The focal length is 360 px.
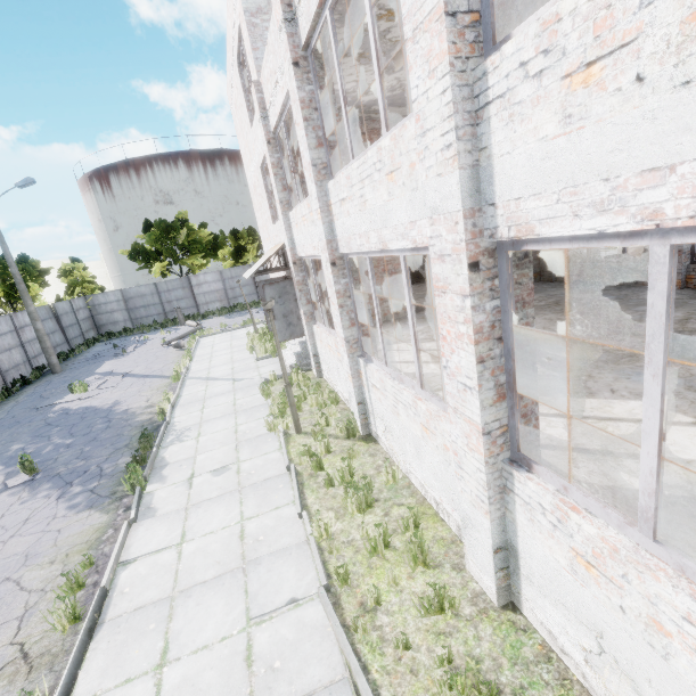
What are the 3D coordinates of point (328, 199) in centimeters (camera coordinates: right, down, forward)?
(-38, -286, 699)

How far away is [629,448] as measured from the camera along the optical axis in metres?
4.64

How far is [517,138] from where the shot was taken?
2.56 m

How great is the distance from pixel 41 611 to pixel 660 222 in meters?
8.32

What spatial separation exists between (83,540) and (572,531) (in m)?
7.85

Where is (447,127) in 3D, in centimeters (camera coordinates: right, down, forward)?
(80, -179, 293)

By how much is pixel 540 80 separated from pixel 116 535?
8.60 m

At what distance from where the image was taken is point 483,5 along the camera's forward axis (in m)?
2.67

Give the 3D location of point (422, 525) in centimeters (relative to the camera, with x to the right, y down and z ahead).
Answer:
(113, 271, 560)

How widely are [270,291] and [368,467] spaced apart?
25.5ft

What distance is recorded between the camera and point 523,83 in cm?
240

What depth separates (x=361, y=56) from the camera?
7537 mm

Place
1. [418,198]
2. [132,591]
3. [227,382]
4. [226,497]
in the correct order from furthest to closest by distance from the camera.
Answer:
[227,382]
[226,497]
[132,591]
[418,198]

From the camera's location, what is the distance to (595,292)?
12160mm

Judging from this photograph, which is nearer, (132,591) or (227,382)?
(132,591)

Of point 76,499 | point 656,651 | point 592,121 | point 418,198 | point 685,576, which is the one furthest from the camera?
point 76,499

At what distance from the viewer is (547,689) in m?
3.47

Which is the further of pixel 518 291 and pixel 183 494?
pixel 183 494

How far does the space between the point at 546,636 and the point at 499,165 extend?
4.60 m

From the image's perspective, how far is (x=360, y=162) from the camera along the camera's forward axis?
516 centimetres

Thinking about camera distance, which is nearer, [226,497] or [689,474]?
[689,474]

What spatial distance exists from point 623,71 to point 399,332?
1000 cm

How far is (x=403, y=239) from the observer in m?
4.54
